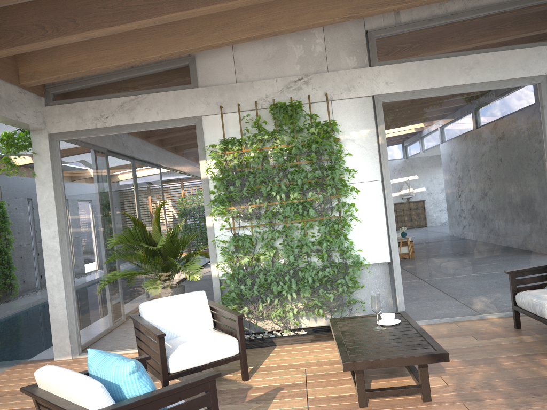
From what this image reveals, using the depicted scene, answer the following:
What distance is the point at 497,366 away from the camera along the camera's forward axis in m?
3.90

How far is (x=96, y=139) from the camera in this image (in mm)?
5580

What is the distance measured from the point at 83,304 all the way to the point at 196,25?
11.3ft

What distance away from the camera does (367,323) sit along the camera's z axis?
414 cm

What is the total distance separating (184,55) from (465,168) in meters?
3.49

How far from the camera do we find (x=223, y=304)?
527 centimetres

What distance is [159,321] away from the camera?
14.3 ft

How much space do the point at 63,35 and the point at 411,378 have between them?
4.14 m

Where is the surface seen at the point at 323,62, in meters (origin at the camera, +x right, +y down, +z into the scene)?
(0.58, -1.64, 5.44)

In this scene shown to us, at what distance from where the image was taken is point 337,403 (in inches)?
139

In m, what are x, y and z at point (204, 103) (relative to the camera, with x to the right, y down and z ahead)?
(-0.79, -1.17, 5.47)

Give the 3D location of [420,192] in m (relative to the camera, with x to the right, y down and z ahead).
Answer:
(1.68, -0.14, 5.41)

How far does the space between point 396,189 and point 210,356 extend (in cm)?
280

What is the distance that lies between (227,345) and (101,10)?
3.11m

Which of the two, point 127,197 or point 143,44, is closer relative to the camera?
point 143,44

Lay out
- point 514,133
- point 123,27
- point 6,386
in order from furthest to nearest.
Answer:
point 514,133 > point 6,386 > point 123,27

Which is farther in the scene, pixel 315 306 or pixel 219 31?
pixel 315 306

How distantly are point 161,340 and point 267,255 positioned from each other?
1.71 meters

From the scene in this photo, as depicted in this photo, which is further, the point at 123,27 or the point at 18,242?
the point at 18,242

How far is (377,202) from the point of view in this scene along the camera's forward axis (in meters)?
5.41

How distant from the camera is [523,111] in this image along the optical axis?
17.6 feet

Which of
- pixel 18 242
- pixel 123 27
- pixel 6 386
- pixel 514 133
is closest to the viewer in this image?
pixel 123 27

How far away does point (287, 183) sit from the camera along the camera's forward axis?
17.4ft
